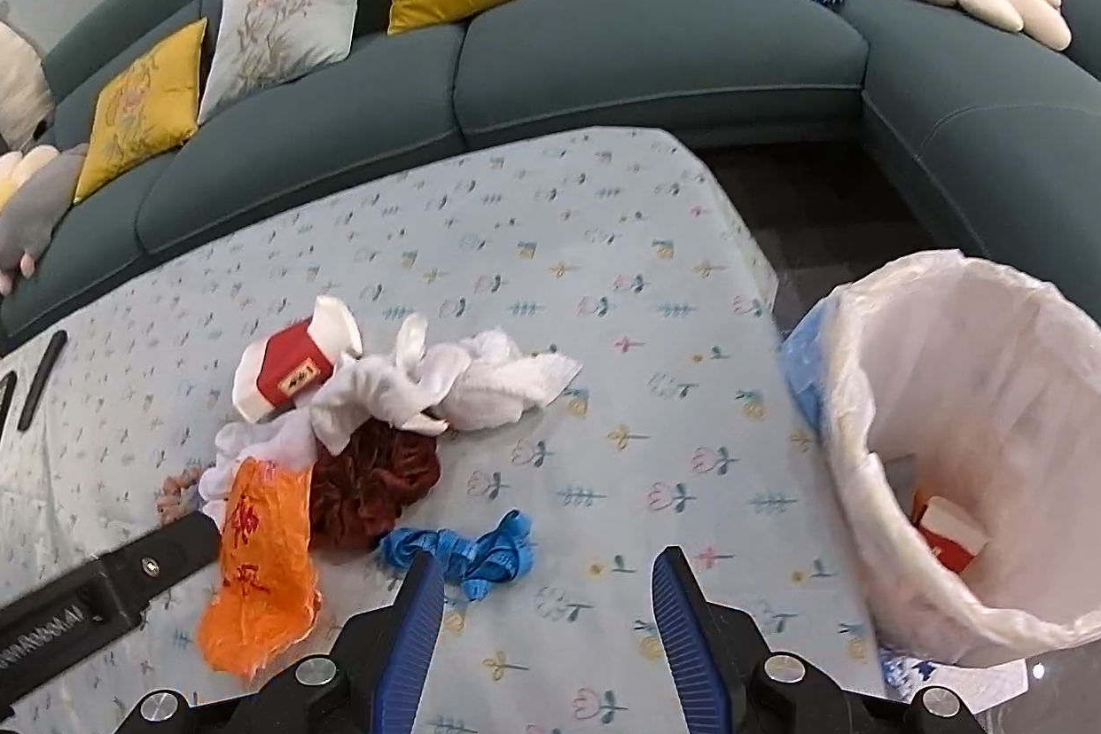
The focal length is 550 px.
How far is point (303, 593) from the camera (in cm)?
24.3
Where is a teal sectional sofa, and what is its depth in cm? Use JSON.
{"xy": [632, 39], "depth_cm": 68.9}
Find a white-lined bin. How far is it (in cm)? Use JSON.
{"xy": [1003, 455], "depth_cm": 32.5}
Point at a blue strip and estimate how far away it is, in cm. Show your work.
Pixel: (464, 543)
Edges: (452, 530), (464, 601)
Size in the image = sqrt((464 - 452)**2 + (601 - 530)**2) = 72 px
True size ~ 3.5 cm
Distance = focal length * true size / size in the image = 550 * 3.5 / 72 = 26.7 cm
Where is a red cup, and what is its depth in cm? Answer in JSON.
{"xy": [951, 534], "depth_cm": 35.6}
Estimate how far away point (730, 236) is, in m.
0.358
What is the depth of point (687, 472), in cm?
27.4
